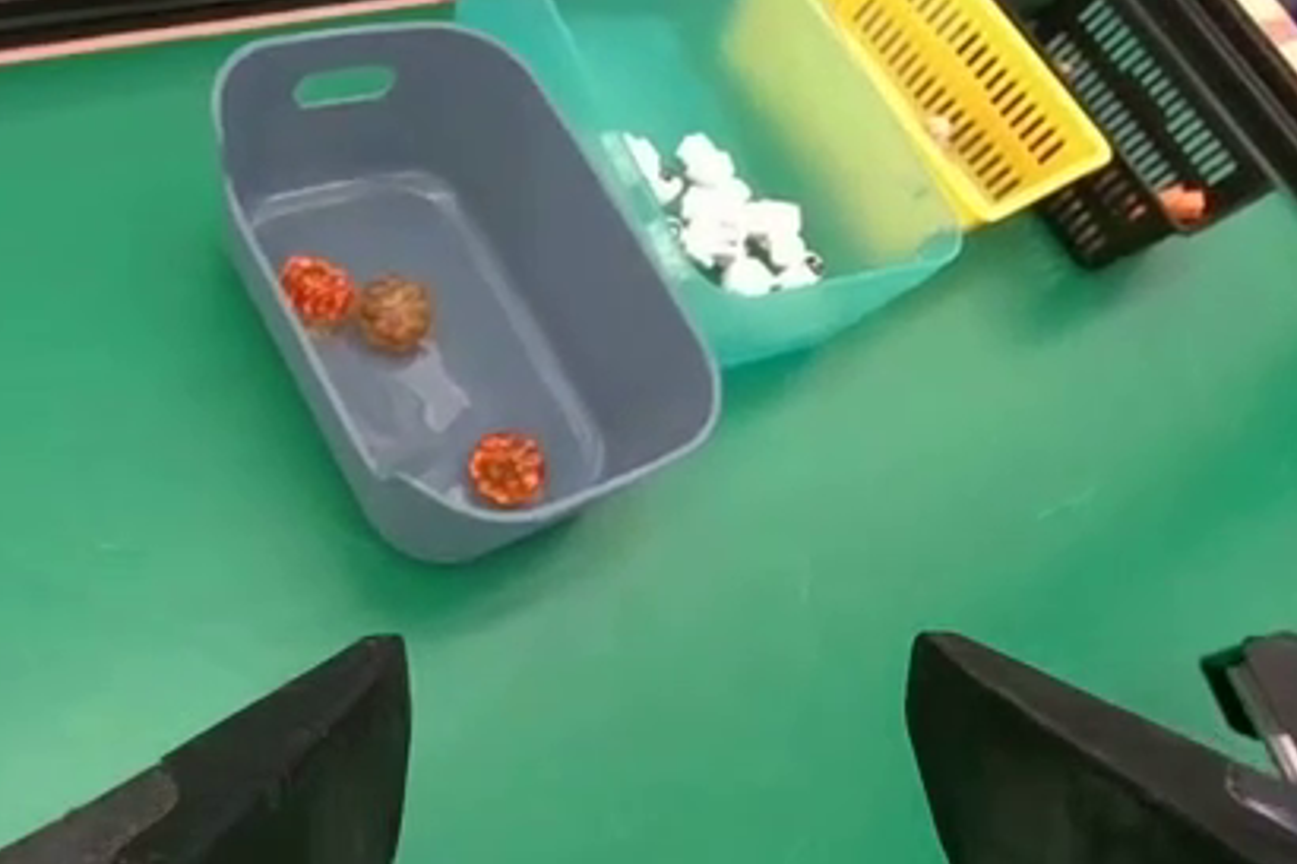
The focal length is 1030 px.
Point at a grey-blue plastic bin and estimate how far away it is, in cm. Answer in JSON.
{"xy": [425, 181], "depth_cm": 35.1}
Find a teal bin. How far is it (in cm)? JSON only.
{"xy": [665, 26], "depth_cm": 44.6}
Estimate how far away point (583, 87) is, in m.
0.33
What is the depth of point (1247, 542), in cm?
48.1
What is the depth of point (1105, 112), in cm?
55.8
